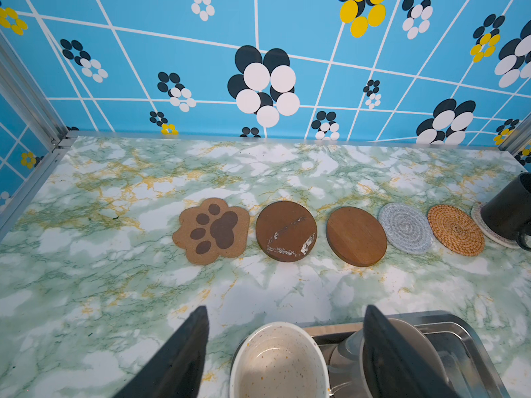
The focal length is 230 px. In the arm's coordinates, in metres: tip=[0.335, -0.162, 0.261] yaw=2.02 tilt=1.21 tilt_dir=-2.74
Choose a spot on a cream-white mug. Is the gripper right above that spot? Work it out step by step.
Cream-white mug: pixel (278, 363)
Spot straight below the gripper: (256, 376)
Gap right in the picture: about 0.025 m
Gap up in the picture: about 0.011 m
Picture right, in the arm's axes = (cos(yaw), sin(yaw)) = (cos(2.02), sin(2.02)) = (-0.434, 0.901)
Picture up, in the arm's axes = (-sin(yaw), cos(yaw)) = (-0.901, -0.434)
Move = gap right * picture right + gap up * picture up = 0.025 * (-0.434, 0.901) + 0.011 * (-0.901, -0.434) = (-0.021, 0.018) m
Goal = tip + move = (0.335, -0.162) + (-0.021, 0.018) = (0.314, -0.144) m
Length of the move = sqrt((-0.021)^2 + 0.018^2) = 0.028 m
Lined up (within 0.02 m)? 0.028 >= 0.02, so no
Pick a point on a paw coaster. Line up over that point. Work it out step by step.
Paw coaster: pixel (211, 230)
Spot straight below the gripper: (256, 376)
Gap right in the picture: about -0.089 m
Gap up in the picture: about 0.183 m
Picture right, in the arm's axes = (cos(yaw), sin(yaw)) = (cos(2.02), sin(2.02)) = (-0.434, 0.901)
Picture up, in the arm's axes = (-sin(yaw), cos(yaw)) = (-0.901, -0.434)
Move = gap right * picture right + gap up * picture up = -0.089 * (-0.434, 0.901) + 0.183 * (-0.901, -0.434) = (-0.126, -0.160) m
Goal = tip + move = (0.335, -0.162) + (-0.126, -0.160) = (0.209, -0.322) m
Length of the move = sqrt((-0.126)^2 + (-0.160)^2) = 0.204 m
Already lined up (within 0.02 m)? 0.204 >= 0.02, so no
